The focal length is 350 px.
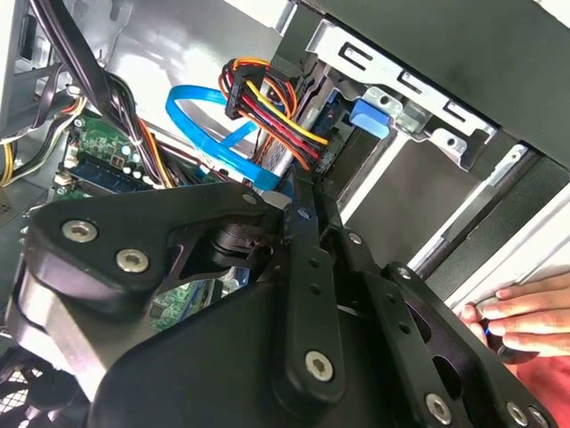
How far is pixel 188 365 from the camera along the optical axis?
62 millimetres

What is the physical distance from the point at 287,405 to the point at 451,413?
33 millimetres

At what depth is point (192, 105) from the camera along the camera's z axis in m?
0.305

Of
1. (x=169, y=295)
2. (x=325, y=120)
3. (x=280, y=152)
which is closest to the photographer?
(x=325, y=120)

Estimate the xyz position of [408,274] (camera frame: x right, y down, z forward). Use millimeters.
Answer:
(44, 22, 125)

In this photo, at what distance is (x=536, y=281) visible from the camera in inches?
15.80

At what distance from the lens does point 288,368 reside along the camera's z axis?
0.062m

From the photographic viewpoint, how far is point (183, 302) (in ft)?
1.302

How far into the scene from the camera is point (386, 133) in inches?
5.81

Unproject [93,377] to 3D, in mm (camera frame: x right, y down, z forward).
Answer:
(-35, 31, 64)

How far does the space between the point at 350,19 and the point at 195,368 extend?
0.372 ft

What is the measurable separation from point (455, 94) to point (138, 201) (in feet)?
0.377

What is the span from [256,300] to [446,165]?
0.169m

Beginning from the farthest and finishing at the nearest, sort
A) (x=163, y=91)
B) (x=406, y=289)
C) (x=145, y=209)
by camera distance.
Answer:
(x=163, y=91)
(x=406, y=289)
(x=145, y=209)

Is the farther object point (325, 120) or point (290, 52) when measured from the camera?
point (325, 120)

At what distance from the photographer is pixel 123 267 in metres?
0.069

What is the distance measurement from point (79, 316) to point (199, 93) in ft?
0.458

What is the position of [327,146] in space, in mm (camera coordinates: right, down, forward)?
(19, -28, 154)

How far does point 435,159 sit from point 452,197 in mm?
58

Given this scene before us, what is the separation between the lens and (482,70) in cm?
12.5

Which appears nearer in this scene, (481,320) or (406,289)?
(406,289)

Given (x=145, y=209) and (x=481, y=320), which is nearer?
(x=145, y=209)

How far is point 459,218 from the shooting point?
162 millimetres
